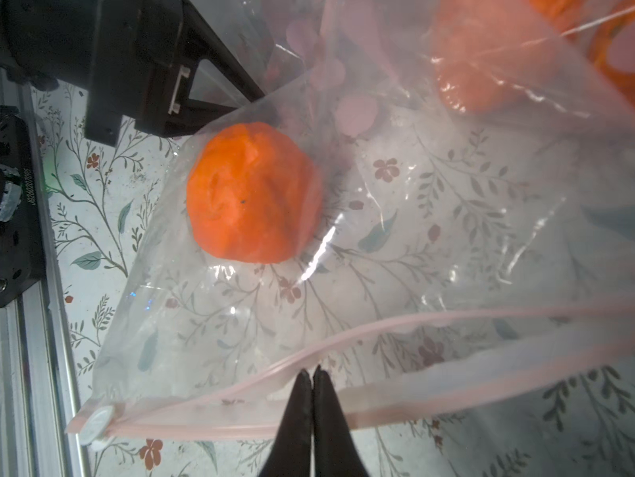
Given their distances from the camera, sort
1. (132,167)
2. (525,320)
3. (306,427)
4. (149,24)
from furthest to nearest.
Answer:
(132,167), (525,320), (149,24), (306,427)

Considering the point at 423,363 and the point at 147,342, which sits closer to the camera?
the point at 423,363

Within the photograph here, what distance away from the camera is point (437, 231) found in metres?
0.157

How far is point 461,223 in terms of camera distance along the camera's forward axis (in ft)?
0.505

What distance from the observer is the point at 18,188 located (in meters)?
0.253

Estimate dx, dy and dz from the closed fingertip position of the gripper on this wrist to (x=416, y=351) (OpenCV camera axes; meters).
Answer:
(0.054, 0.008, 0.050)

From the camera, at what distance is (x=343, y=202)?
0.175 meters

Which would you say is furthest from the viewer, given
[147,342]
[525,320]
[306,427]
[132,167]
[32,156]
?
[32,156]

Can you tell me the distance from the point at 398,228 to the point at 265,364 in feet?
0.370

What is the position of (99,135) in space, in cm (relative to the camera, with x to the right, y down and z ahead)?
(-10.3, -4.5, 12.3)

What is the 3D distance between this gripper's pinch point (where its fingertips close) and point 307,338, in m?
0.067

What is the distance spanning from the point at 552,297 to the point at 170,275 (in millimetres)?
236

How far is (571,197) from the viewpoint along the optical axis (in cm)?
14.2

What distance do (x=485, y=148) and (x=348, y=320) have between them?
0.125 meters

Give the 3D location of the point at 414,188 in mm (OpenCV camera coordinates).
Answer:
(60, -29, 165)

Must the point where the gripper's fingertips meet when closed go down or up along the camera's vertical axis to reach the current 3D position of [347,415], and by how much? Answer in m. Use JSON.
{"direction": "down", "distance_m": 0.019}

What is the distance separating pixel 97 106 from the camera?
117 mm

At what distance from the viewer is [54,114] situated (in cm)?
28.5

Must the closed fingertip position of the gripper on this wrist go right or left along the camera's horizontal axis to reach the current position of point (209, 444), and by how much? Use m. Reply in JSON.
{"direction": "left", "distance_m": 0.066}

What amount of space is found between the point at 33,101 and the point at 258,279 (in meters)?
0.358

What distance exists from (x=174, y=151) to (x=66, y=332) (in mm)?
162

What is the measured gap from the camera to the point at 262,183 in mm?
130

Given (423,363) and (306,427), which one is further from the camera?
(423,363)

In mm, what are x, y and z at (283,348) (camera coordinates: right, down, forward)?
(-21, 63, 165)

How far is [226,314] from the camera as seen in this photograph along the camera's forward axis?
0.591 feet

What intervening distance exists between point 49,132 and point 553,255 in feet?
1.472

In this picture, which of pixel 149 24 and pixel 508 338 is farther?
pixel 508 338
